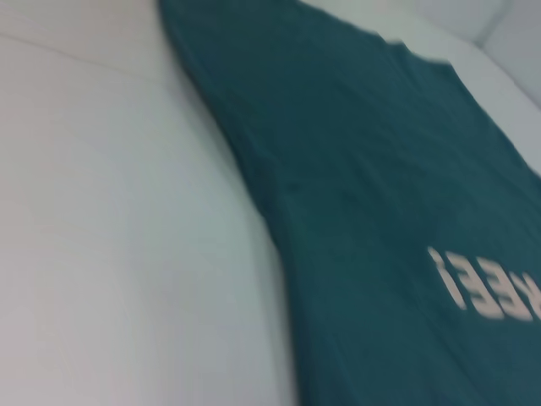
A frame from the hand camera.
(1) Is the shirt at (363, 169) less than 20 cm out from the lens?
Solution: No.
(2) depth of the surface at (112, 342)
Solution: Roughly 22.0 cm.
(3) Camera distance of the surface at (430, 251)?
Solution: Roughly 40.3 cm.
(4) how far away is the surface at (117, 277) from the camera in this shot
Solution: Roughly 24.5 cm.
